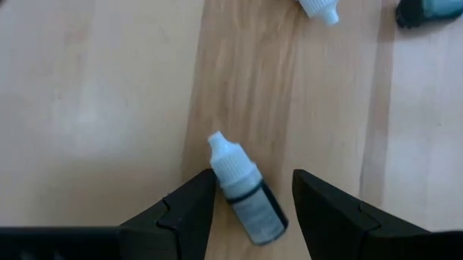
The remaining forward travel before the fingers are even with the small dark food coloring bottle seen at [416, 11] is 0.7 in.
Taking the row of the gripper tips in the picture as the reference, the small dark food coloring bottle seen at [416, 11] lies above it.
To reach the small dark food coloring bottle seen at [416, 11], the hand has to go right.
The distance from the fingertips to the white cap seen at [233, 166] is 1.2 in.
